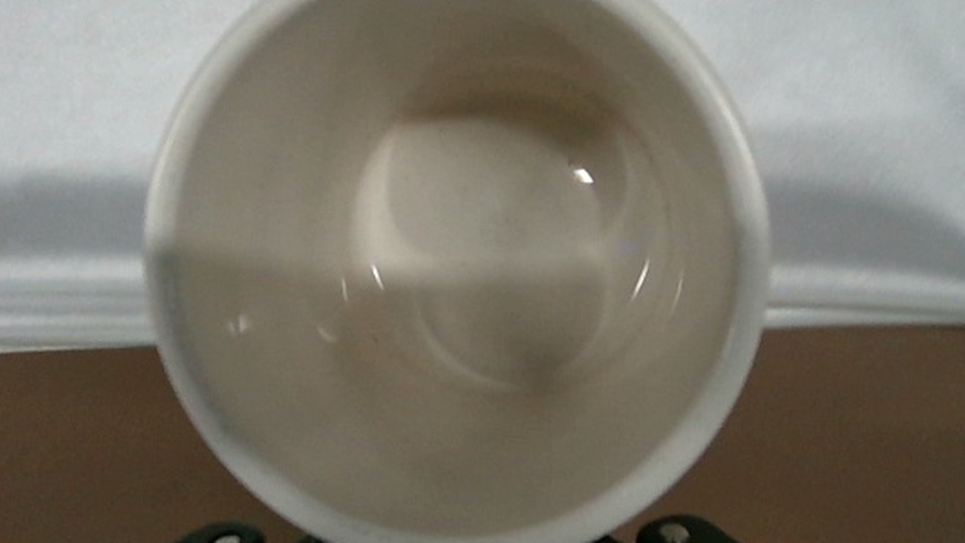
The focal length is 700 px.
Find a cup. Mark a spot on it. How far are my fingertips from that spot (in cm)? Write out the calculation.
Where the fingertips would meet: at (466, 475), depth ≈ 16.4 cm
Cup: at (459, 231), depth ≈ 19.6 cm
Forward = object depth − fingertip depth = 19.6 − 16.4 = 3.2 cm
Right of the fingertips ≈ -0.4 cm
Down from the fingertips ≈ -5.7 cm
Total distance = √(forward² + right² + down²) = √(3.2² + (-0.4)² + (-5.7)²) = 6.5 cm
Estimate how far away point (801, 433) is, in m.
0.227
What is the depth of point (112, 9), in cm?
25.4
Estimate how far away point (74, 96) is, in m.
0.253
